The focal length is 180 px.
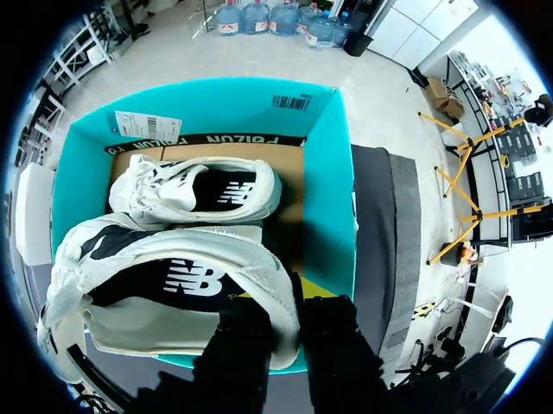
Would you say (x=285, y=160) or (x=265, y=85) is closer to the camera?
(x=265, y=85)

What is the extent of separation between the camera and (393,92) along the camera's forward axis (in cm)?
141.1

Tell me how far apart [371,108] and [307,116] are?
1.54 meters

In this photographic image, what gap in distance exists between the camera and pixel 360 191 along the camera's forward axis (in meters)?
0.32

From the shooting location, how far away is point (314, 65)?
126.4cm

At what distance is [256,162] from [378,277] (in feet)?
0.99

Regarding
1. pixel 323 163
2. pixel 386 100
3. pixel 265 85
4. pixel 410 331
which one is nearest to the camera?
pixel 265 85

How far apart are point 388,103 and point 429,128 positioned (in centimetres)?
63.7

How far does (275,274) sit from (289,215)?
0.643 ft

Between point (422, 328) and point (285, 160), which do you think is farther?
point (422, 328)

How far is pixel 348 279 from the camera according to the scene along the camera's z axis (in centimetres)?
14.1

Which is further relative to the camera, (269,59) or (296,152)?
(269,59)

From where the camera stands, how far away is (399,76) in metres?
1.50

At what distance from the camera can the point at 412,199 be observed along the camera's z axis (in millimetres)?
344

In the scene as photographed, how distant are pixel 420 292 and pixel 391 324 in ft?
4.50

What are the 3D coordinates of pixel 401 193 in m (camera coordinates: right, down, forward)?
(0.243, -0.040, 0.338)

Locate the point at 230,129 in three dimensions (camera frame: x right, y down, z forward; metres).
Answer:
(-0.084, -0.119, 0.232)

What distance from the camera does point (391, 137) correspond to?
130.3 centimetres

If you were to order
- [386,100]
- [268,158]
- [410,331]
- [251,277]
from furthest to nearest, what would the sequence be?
[386,100]
[410,331]
[268,158]
[251,277]

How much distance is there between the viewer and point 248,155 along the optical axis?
279 mm

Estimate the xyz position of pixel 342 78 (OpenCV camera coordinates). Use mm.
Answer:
(501, -1243, 1301)

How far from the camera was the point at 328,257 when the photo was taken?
0.607ft

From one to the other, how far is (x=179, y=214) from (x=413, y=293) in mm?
478
